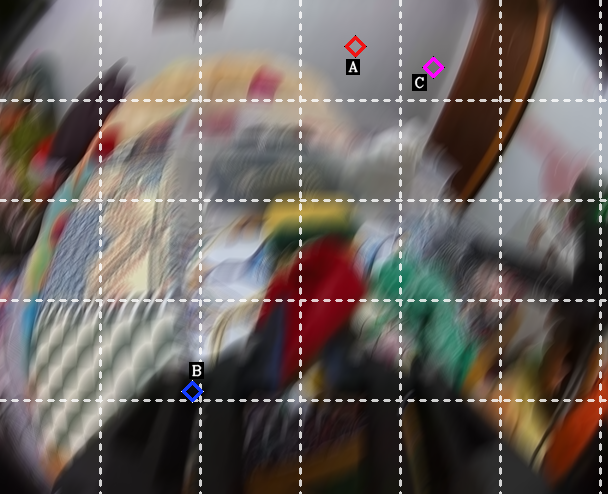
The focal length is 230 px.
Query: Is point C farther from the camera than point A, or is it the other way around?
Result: Of point C and point A, the one with the larger depth is point C.
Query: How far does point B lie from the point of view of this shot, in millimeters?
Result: In this image, the depth of point B is roughly 61 mm.
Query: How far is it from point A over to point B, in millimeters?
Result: Between point A and point B, the distance is 1777 mm.
